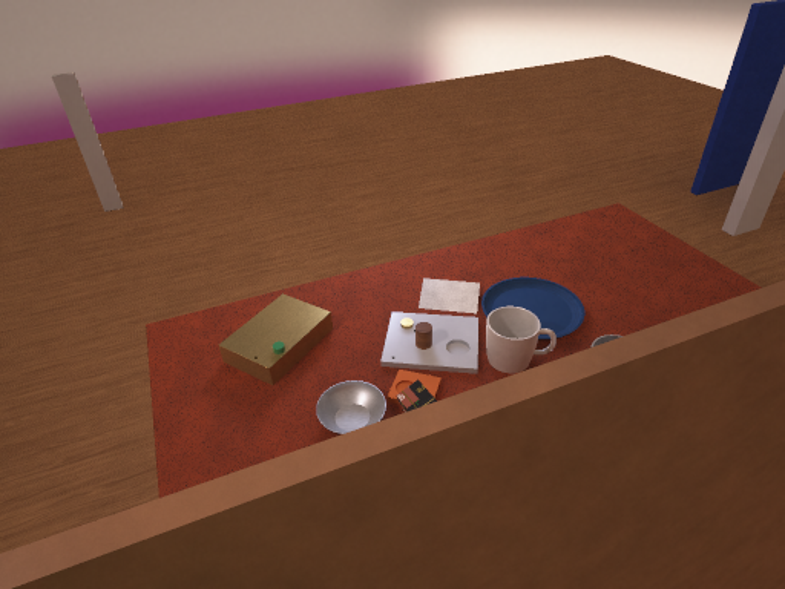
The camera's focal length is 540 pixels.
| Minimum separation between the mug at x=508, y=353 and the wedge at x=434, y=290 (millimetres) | 102 |
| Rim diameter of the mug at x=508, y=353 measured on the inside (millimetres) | 87 |
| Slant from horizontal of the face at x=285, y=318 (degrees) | 0 |
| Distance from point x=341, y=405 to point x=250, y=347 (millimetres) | 208 |
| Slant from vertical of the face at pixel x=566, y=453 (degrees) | 0 |
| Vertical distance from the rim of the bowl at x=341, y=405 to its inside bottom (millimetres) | 27 |
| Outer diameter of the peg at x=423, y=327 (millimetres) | 32 |
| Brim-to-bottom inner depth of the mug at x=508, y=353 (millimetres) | 86 |
